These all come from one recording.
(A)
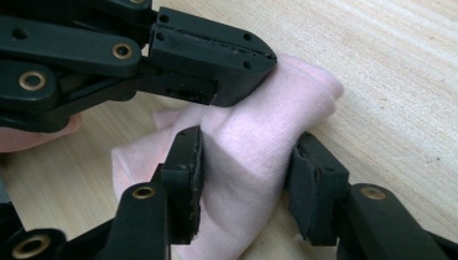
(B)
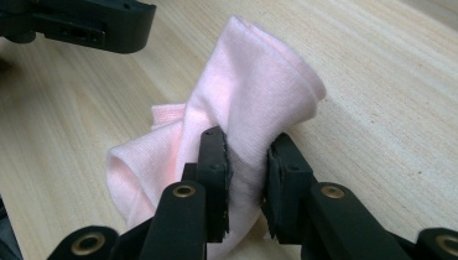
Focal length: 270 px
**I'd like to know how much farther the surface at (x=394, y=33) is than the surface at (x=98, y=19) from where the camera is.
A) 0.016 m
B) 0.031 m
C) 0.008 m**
B

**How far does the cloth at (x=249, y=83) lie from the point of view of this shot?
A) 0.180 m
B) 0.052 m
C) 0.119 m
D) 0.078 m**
D

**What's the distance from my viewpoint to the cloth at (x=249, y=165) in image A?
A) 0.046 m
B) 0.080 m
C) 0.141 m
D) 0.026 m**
B

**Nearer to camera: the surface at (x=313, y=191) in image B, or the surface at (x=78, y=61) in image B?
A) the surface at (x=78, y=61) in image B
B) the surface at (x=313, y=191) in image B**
B

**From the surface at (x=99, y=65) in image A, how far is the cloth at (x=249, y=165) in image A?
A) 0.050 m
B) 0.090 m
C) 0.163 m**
A

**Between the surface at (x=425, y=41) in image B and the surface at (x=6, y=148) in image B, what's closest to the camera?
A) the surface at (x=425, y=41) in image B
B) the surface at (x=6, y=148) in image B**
A

